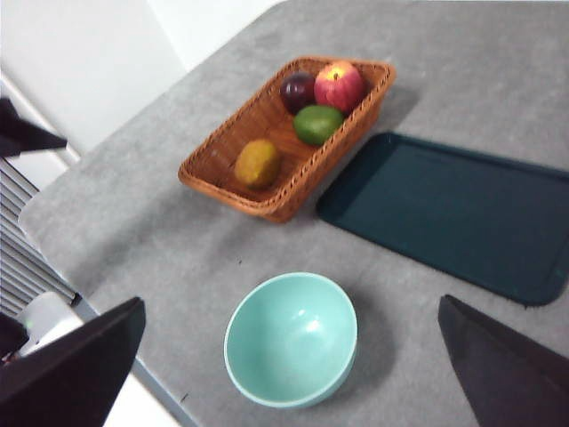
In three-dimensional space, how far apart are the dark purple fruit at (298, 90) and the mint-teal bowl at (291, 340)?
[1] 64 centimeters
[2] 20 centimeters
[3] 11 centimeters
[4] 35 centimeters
4
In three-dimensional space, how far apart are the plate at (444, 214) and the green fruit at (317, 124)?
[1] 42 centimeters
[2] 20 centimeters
2
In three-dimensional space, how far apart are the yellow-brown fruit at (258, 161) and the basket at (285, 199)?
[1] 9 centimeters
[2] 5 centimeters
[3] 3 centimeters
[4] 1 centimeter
1
